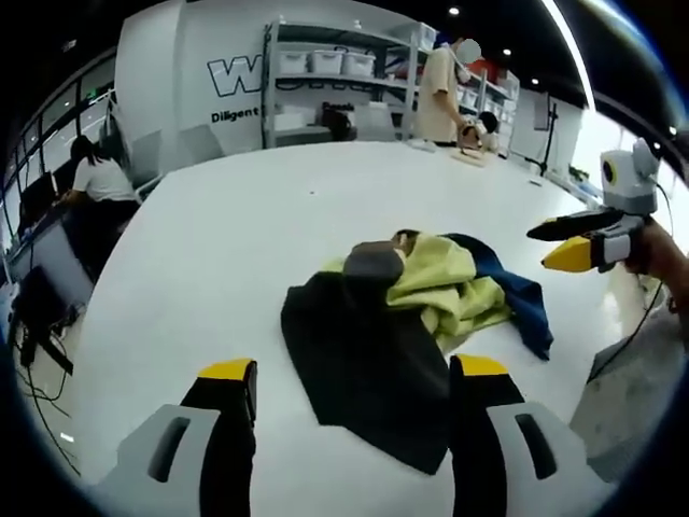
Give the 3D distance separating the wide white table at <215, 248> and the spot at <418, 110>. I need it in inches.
57.2 inches
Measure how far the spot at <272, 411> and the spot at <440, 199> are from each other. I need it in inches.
20.9 inches
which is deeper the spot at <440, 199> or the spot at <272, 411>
The spot at <440, 199>
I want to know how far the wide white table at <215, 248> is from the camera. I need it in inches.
12.3 inches
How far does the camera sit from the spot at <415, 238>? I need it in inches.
12.8 inches
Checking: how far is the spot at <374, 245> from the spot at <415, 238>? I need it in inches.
3.9 inches
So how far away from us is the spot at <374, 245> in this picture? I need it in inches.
10.1 inches
